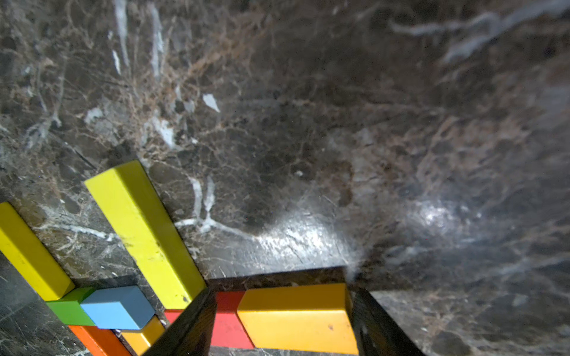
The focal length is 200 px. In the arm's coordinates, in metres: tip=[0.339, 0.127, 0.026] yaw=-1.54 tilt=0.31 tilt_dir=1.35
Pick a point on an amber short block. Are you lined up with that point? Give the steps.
Amber short block: at (291, 318)
Spot straight below the gripper: (291, 273)
Gap right in the image ≈ 0.005 m
Gap up in the image ≈ -0.013 m
Image right, in the arm's axes = (cos(yaw), sin(yaw)) = (cos(-1.54), sin(-1.54)) = (0.031, -1.000)
Image up, in the arm's axes = (-sin(yaw), cos(yaw)) = (1.000, 0.031)
Move = gap right · image right + gap up · image up = 0.005 · (0.031, -1.000) + (-0.013) · (1.000, 0.031) = (-0.013, -0.005) m
New position = tip + move = (0.339, 0.127) + (-0.013, -0.005) = (0.326, 0.122) m
Distance to move = √((-0.013)² + (-0.005)²) = 0.014 m
Lined up (within 0.02 m)? 0.014 < 0.02, so yes
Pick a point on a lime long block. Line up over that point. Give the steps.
Lime long block: at (121, 189)
Spot straight below the gripper: (291, 273)
Gap right in the image ≈ -0.083 m
Gap up in the image ≈ 0.042 m
Image right, in the arm's axes = (cos(yaw), sin(yaw)) = (cos(-1.54), sin(-1.54)) = (0.031, -1.000)
Image up, in the arm's axes = (-sin(yaw), cos(yaw)) = (1.000, 0.031)
Move = gap right · image right + gap up · image up = -0.083 · (0.031, -1.000) + 0.042 · (1.000, 0.031) = (0.039, 0.084) m
New position = tip + move = (0.339, 0.127) + (0.039, 0.084) = (0.378, 0.211) m
Distance to move = √(0.039² + 0.084²) = 0.093 m
Lined up already (within 0.02 m)? 0.093 ≥ 0.02, so no
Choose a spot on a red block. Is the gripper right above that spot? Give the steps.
Red block: at (228, 335)
Spot straight below the gripper: (291, 273)
Gap right in the image ≈ -0.033 m
Gap up in the image ≈ -0.043 m
Image right, in the arm's axes = (cos(yaw), sin(yaw)) = (cos(-1.54), sin(-1.54)) = (0.031, -1.000)
Image up, in the arm's axes = (-sin(yaw), cos(yaw)) = (1.000, 0.031)
Move = gap right · image right + gap up · image up = -0.033 · (0.031, -1.000) + (-0.043) · (1.000, 0.031) = (-0.044, 0.032) m
New position = tip + move = (0.339, 0.127) + (-0.044, 0.032) = (0.295, 0.159) m
Distance to move = √((-0.044)² + 0.032²) = 0.054 m
Lined up (within 0.02 m)? 0.054 ≥ 0.02, so no
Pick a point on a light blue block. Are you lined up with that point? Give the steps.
Light blue block: at (117, 308)
Spot straight below the gripper: (291, 273)
Gap right in the image ≈ -0.132 m
Gap up in the image ≈ -0.059 m
Image right, in the arm's axes = (cos(yaw), sin(yaw)) = (cos(-1.54), sin(-1.54)) = (0.031, -1.000)
Image up, in the arm's axes = (-sin(yaw), cos(yaw)) = (1.000, 0.031)
Move = gap right · image right + gap up · image up = -0.132 · (0.031, -1.000) + (-0.059) · (1.000, 0.031) = (-0.063, 0.130) m
New position = tip + move = (0.339, 0.127) + (-0.063, 0.130) = (0.276, 0.257) m
Distance to move = √((-0.063)² + 0.130²) = 0.144 m
Lined up (within 0.02 m)? 0.144 ≥ 0.02, so no
